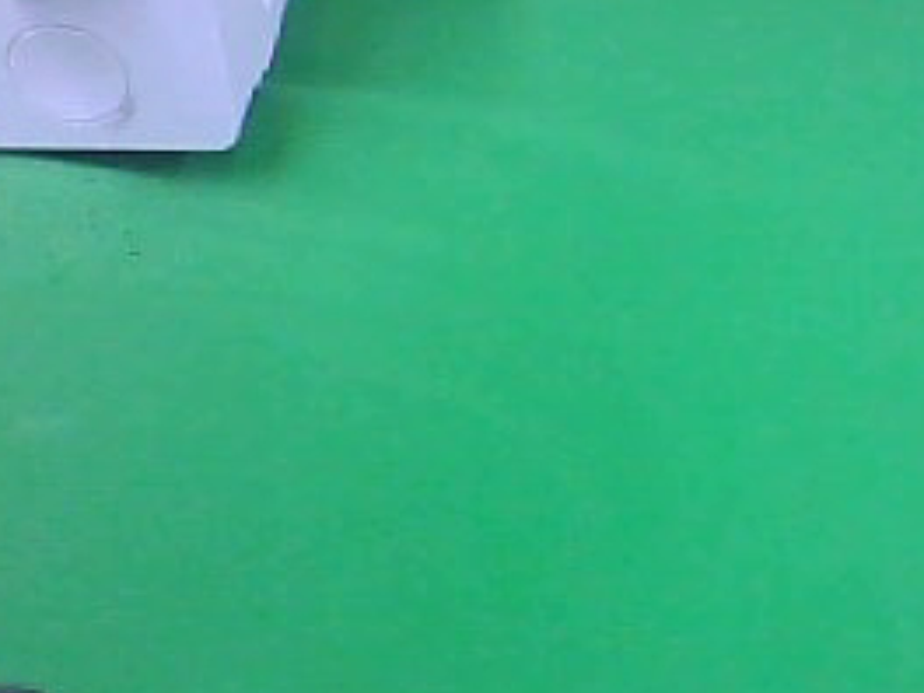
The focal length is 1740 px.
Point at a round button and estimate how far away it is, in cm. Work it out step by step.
Pixel: (64, 71)
Opposite edges: (12, 75), (127, 75)
Size in pixels = 127 - 12 = 115 px
Actual size ≈ 3.3 cm
Distance = focal length × actual size / size in pixels = 1740 × 3.3 / 115 = 49.9 cm
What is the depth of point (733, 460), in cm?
46.8
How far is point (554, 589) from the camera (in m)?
0.44
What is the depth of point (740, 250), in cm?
52.1
